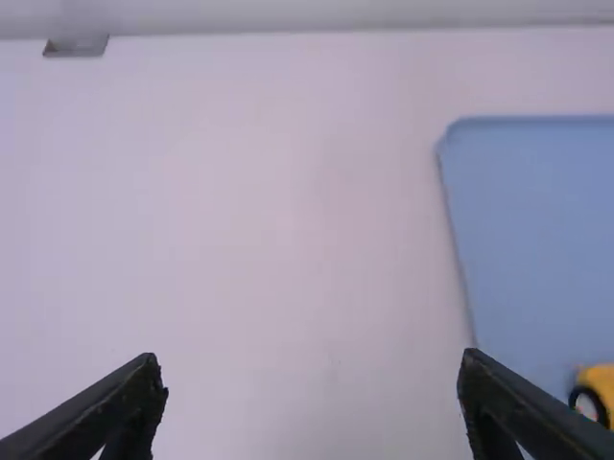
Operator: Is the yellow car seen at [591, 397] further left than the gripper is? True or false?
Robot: False.
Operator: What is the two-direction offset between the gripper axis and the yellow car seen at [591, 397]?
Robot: Right by 6.2 in; down by 4.0 in.
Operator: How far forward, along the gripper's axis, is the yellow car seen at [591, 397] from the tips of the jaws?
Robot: 3.1 in.
